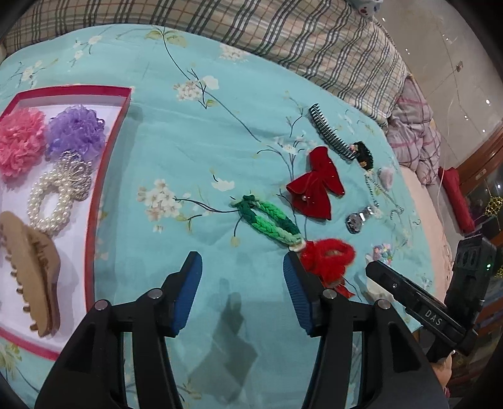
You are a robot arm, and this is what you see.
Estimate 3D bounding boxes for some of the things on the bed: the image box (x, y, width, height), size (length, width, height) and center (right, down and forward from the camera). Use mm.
1. green braided bracelet: [232, 195, 70, 51]; [79, 34, 25]; [20, 18, 215] mm

